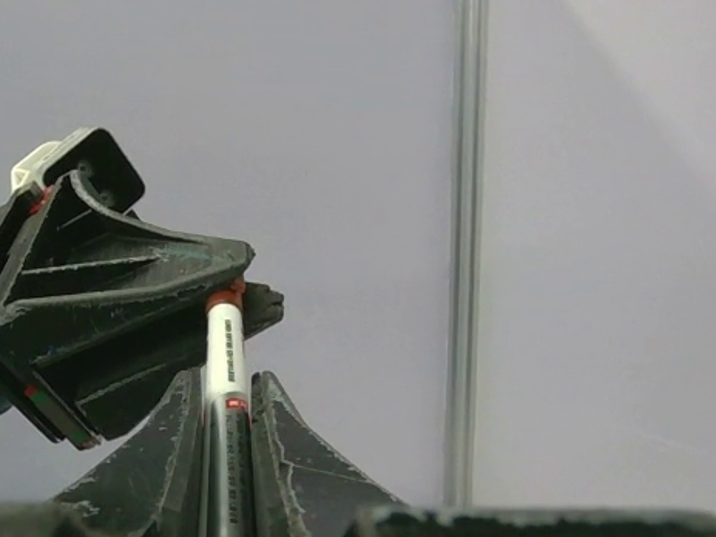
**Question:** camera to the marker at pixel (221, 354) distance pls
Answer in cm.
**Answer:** Depth: 16 cm.

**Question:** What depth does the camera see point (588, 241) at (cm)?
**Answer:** Approximately 85 cm.

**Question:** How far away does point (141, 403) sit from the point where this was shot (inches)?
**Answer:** Estimated at 8 in.

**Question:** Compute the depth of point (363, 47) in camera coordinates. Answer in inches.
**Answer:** Roughly 34 in.

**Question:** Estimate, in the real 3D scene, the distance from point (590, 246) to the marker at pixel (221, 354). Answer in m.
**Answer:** Straight line: 0.75 m.

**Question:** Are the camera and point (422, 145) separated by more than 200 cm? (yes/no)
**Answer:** No

